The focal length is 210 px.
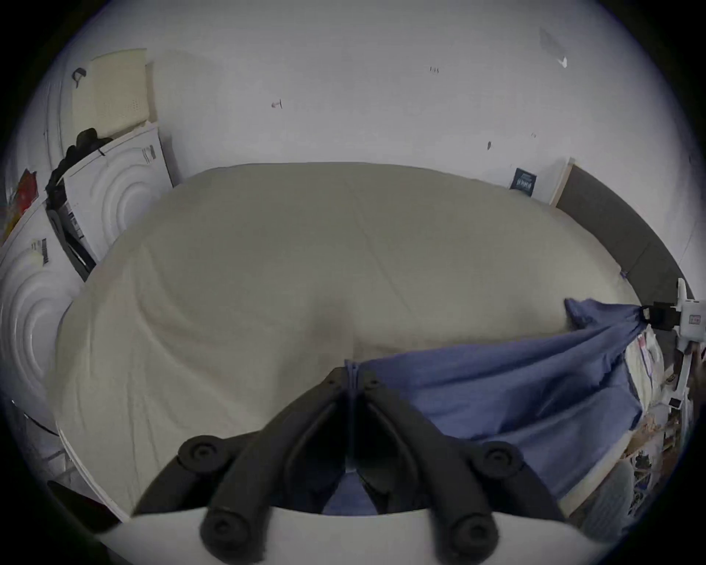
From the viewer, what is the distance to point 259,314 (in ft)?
0.82

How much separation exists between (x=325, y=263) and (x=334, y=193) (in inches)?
11.30

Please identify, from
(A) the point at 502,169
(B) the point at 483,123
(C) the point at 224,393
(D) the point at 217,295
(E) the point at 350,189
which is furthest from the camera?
(A) the point at 502,169

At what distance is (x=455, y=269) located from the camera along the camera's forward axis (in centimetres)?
33.0

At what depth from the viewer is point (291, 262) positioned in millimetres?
320

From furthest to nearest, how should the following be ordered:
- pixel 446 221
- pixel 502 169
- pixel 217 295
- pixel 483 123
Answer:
pixel 502 169 → pixel 483 123 → pixel 446 221 → pixel 217 295

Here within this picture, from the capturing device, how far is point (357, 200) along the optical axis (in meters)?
0.49

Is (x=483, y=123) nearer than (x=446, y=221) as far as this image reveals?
No

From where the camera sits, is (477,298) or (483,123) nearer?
(477,298)

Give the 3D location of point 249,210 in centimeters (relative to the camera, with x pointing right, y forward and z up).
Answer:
(-25.0, 44.2, 17.4)

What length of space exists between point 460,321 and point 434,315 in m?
0.04

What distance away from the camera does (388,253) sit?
347mm

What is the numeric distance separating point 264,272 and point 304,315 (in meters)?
0.11

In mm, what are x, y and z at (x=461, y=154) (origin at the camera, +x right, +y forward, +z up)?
(507, 777, 607)

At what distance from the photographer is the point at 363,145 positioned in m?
0.78

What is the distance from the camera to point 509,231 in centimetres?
45.4

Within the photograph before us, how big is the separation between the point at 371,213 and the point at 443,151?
674 millimetres

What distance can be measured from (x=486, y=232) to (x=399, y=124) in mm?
627

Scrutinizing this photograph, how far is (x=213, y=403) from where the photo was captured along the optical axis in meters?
0.17

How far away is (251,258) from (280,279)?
0.08 m

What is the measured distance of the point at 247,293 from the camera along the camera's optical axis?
0.893 feet

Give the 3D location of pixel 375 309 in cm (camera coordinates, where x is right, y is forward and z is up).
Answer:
(2.9, 26.6, -3.4)

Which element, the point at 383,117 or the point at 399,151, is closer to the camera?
the point at 383,117
